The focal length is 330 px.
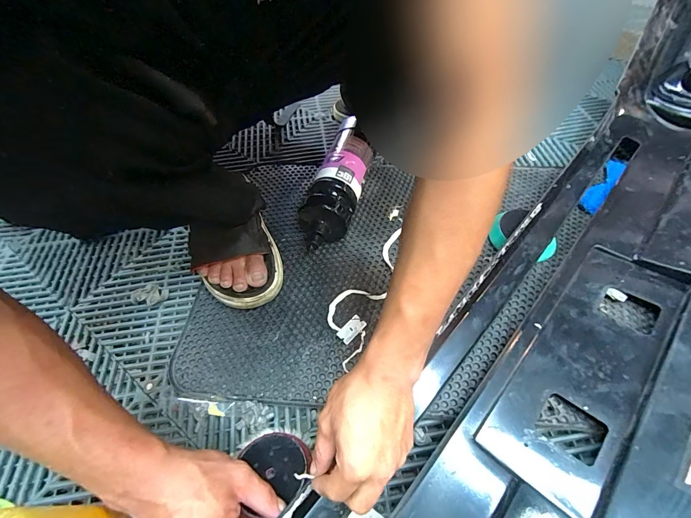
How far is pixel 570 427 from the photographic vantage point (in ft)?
1.241

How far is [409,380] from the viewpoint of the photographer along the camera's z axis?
295 mm

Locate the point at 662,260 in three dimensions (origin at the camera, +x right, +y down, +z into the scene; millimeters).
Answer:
(435, 2, 457)

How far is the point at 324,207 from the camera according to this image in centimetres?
48.7

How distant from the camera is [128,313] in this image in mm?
494

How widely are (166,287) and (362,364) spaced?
365 mm

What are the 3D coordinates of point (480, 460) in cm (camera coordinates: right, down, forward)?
(14.2, 21.3, 35.1)

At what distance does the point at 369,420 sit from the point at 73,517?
0.238 metres

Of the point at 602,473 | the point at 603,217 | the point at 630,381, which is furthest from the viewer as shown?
the point at 603,217

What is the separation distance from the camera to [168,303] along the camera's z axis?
19.60 inches

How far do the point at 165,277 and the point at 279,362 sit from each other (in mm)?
240

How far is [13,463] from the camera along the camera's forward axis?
1.250 feet

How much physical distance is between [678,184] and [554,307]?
31.9cm

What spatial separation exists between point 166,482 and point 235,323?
0.215 meters

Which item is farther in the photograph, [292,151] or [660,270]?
[292,151]

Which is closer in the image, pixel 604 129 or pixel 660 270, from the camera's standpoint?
pixel 660 270

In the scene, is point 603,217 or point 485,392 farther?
point 603,217

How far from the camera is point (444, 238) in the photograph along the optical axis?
0.268 meters

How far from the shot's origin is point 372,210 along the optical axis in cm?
57.4

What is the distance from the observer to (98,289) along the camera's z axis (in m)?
0.518

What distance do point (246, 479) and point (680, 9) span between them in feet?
3.614

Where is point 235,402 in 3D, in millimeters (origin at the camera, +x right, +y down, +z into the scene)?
(-135, 177, 410)

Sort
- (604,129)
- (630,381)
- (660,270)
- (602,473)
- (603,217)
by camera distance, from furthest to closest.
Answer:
1. (604,129)
2. (603,217)
3. (660,270)
4. (630,381)
5. (602,473)
